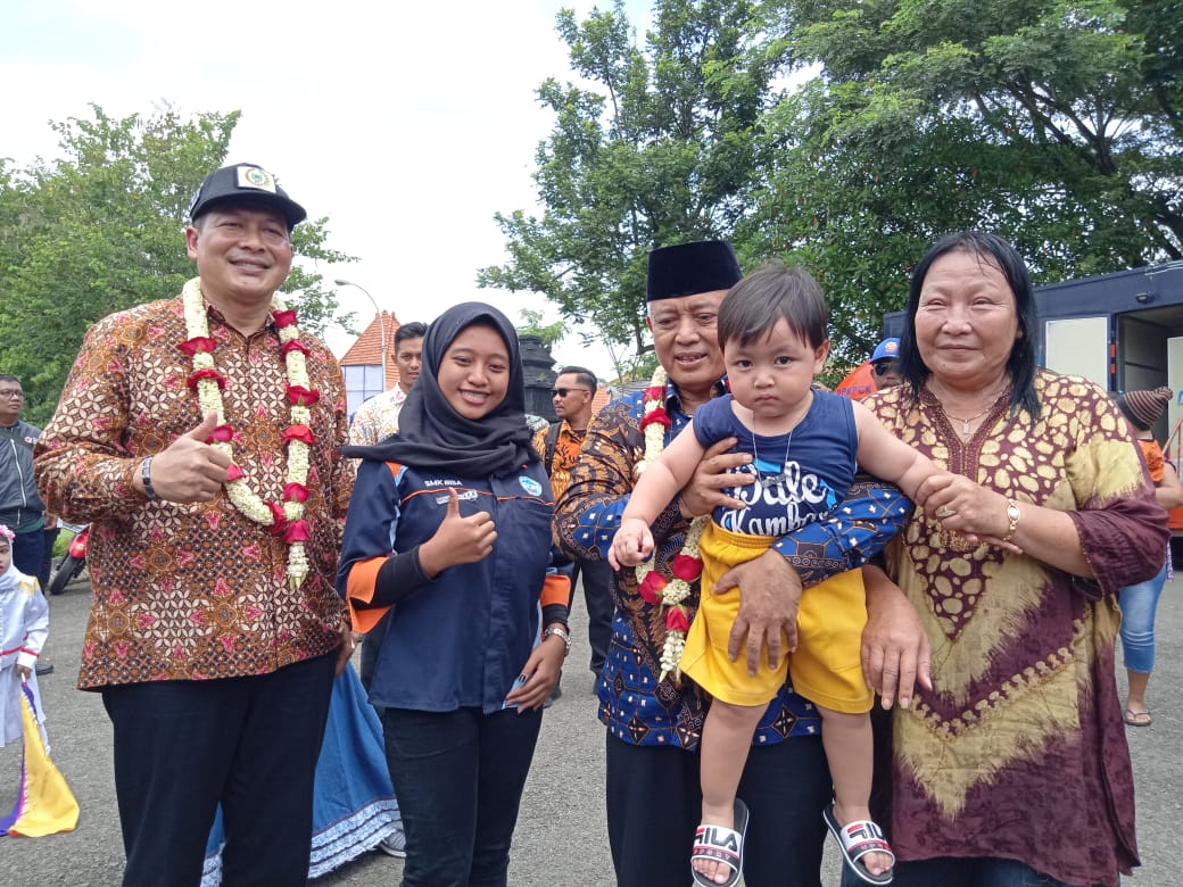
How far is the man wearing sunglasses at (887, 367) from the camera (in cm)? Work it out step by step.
Endpoints: (884, 338), (886, 388)
True span ≈ 31.4 cm
Span in pixels = √((886 - 884)² + (388 - 338)²) = 50 px
Focal length ≈ 820 px
Distance from the camera = focal length × true span / span in pixels = 820 × 31.4 / 50 = 515.0 cm
